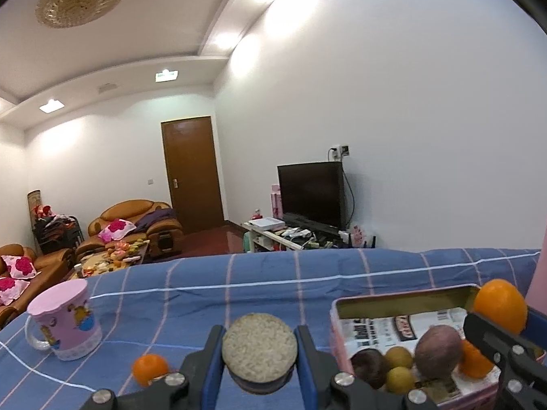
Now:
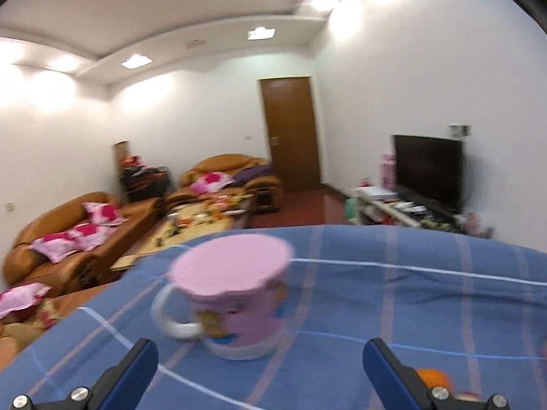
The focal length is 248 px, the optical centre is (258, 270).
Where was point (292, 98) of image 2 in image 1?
[193, 139]
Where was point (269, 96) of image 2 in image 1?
[171, 138]
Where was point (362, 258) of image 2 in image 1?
[150, 286]
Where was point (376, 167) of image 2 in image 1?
[269, 198]
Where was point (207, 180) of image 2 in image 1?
[110, 229]
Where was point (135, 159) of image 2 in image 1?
[47, 209]
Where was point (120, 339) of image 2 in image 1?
[11, 353]
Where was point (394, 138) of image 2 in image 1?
[278, 168]
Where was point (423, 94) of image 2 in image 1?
[307, 123]
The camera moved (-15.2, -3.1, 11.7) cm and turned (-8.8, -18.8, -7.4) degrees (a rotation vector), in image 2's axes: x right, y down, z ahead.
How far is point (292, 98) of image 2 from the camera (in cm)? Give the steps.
Same point in image 1: (193, 139)
Lens distortion: too large to triangulate
Depth by eye ≈ 338.4 cm
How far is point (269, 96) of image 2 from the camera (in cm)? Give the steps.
Same point in image 1: (171, 138)
Lens distortion: too large to triangulate
Depth by eye ≈ 334.8 cm
